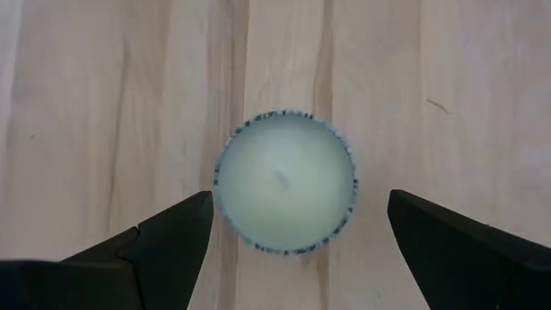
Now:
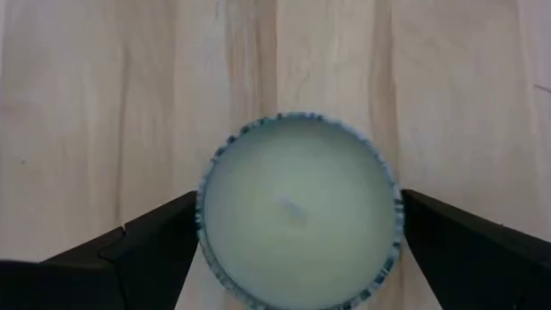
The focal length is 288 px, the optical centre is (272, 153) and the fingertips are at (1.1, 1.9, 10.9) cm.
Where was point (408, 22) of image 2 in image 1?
[345, 46]
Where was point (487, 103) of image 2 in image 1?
[395, 110]
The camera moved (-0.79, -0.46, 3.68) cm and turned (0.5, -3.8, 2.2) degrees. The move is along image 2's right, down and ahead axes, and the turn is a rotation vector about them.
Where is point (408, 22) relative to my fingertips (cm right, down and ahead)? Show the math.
Match in image 1: (345, 46)
Lens distortion: small
Without the rotation = (345, 46) rotated by (-0.5, 3.8, -2.2) degrees = (361, 44)
Parallax in x = 361 - 408 = -47 px
Pixels from centre = 361 - 272 = 89 px
Depth = (focal length · move right - pixels from centre · move ahead) / parallax = (288 · (-0.79) - 89 · 3.68) / (-47) = (-227.52 - 327.52) / (-47) = -555.04 / (-47) = 11.8 cm
Right of the camera = (x - centre x) · depth / focal length = (408 - 272) · 11.8 / 288 = 5.6 cm
Down from the camera = (y - centre y) · depth / focal length = (22 - 153) · 11.8 / 288 = -5.4 cm
Offset = (right, down, depth) - fingertips = (5.6, -5.4, 11.8) - (1.1, 1.9, 10.9) = (4.5, -7.3, 0.9) cm
Between the fingers? no
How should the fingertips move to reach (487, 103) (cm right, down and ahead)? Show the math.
Match in image 1: (395, 110)
Lens distortion: small
Without the rotation = (395, 110) rotated by (-0.5, 3.8, -2.2) degrees = (416, 106)
Parallax in x = 416 - 487 = -71 px
Pixels from centre = 416 - 272 = 144 px
Depth = (focal length · move right - pixels from centre · move ahead) / parallax = (288 · (-0.79) - 144 · 3.68) / (-71) = (-227.52 - 529.92) / (-71) = -757.44 / (-71) = 10.7 cm
Right of the camera = (x - centre x) · depth / focal length = (487 - 272) · 10.7 / 288 = 8.0 cm
Down from the camera = (y - centre y) · depth / focal length = (103 - 153) · 10.7 / 288 = -1.9 cm
Offset = (right, down, depth) - fingertips = (8.0, -1.9, 10.7) - (1.1, 1.9, 10.9) = (6.9, -3.8, -0.2) cm
Between the fingers? no
